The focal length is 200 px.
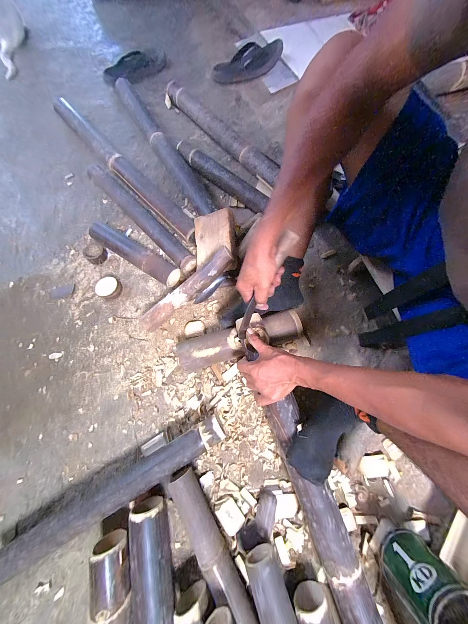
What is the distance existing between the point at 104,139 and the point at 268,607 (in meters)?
1.279

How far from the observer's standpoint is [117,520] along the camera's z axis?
0.426 meters

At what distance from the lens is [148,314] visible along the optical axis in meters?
0.508

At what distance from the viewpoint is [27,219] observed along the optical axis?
0.652 meters

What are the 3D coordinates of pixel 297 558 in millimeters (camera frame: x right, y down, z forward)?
(128, 499, 415)

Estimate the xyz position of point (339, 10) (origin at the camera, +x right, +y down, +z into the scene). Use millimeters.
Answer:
(444, -1271, 862)

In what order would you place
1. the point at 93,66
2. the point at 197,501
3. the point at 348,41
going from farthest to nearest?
1. the point at 93,66
2. the point at 197,501
3. the point at 348,41

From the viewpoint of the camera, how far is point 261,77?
0.797 m

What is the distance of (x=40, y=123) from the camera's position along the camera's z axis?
0.776 m

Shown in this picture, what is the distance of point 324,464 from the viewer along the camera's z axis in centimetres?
39.4

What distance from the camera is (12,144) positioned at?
2.478ft

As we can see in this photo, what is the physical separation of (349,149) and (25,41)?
155.9 centimetres

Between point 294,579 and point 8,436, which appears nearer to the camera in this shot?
point 294,579

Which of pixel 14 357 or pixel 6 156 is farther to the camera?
pixel 6 156

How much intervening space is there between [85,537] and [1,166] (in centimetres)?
113.3

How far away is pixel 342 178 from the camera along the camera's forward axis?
389mm

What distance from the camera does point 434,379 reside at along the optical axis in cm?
26.4

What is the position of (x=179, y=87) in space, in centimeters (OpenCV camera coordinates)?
(-20.2, -83.6, 76.3)

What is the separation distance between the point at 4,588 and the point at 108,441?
27.6 centimetres

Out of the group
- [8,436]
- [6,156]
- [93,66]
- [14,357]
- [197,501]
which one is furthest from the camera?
[93,66]

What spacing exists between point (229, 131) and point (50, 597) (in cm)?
123.0

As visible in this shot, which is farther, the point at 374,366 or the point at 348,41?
the point at 374,366

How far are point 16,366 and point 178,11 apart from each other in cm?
156.0
